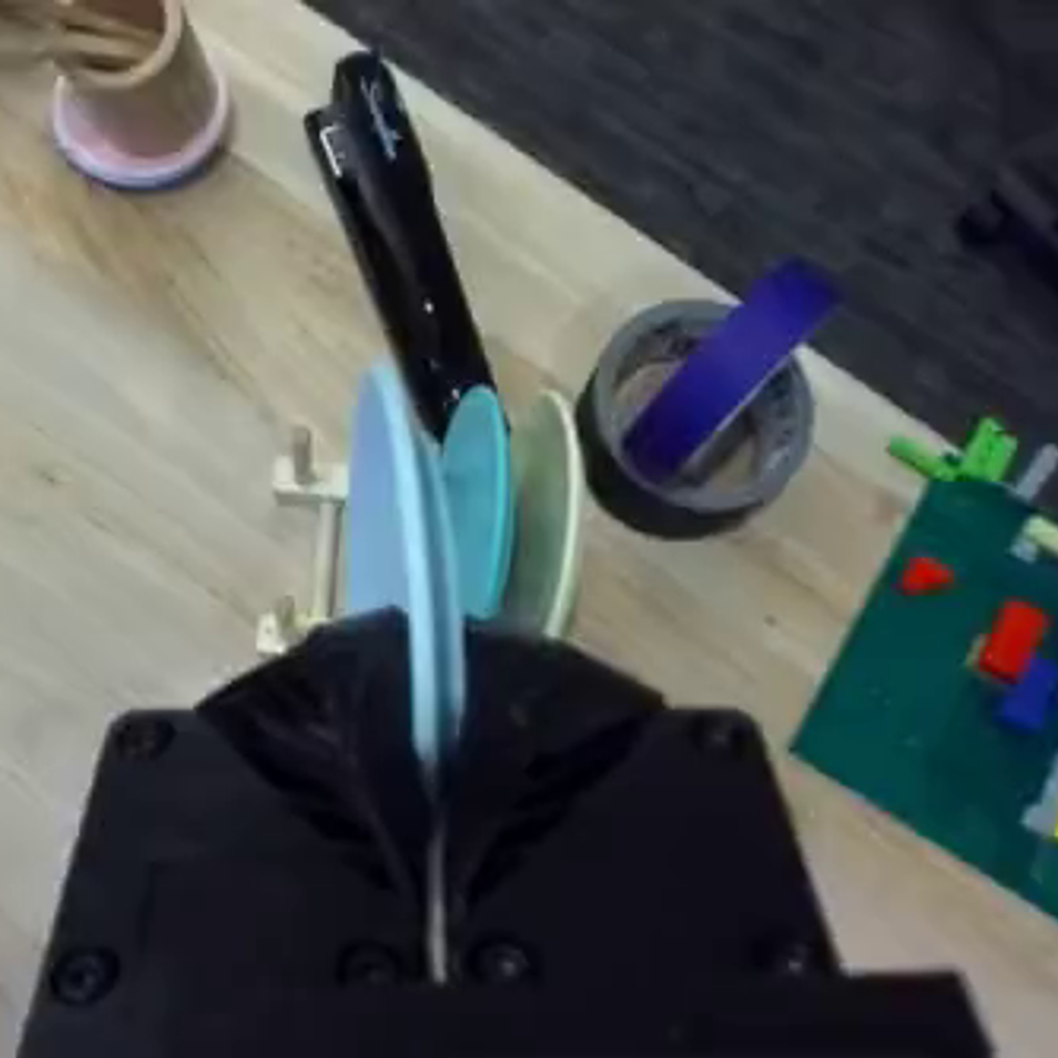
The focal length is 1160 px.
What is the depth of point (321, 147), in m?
0.538
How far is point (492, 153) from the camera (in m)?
0.553
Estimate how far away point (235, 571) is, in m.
0.494
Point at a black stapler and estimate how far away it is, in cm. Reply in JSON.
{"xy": [394, 235], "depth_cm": 48.1}
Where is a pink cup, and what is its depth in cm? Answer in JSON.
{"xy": [140, 93], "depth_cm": 48.3}
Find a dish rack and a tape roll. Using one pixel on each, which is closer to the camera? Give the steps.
Dish rack: at (315, 502), depth ≈ 49.4 cm
Tape roll: at (701, 400), depth ≈ 40.7 cm
Comparison: 40.7 < 49.4
Closer: tape roll
